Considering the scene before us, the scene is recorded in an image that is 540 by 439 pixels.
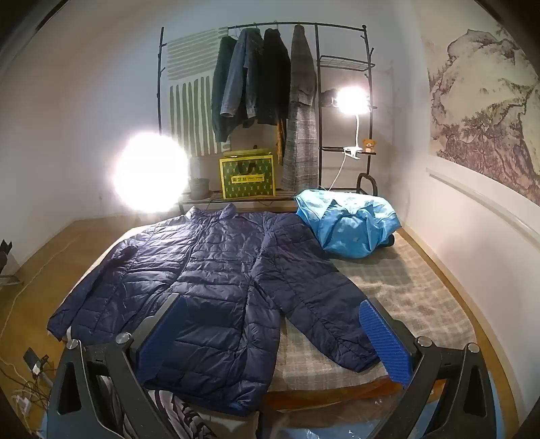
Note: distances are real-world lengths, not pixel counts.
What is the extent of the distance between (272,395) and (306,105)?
1147mm

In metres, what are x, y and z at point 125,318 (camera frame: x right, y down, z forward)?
(-0.326, 0.189, 0.349)

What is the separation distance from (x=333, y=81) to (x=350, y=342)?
1.724m

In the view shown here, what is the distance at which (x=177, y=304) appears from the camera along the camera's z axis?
0.097 metres

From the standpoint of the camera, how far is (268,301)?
1.360ft

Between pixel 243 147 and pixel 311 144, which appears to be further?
pixel 243 147

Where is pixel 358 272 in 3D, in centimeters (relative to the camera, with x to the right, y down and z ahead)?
(23.1, 10.3, 51.5)

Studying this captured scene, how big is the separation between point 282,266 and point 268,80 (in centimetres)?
91.5

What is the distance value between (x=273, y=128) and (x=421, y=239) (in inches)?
51.07

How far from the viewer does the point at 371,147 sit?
3.780ft

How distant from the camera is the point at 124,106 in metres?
1.301

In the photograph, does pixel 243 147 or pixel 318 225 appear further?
pixel 243 147

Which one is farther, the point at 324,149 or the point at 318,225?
the point at 324,149

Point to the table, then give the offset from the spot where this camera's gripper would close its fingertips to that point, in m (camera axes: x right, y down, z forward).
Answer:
(405, 287), offset (0.342, 0.104, 0.317)

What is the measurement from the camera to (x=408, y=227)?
1.368 metres

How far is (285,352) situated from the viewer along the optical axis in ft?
1.069

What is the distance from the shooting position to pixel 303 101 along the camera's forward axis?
2.887 ft

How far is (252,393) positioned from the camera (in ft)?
0.806
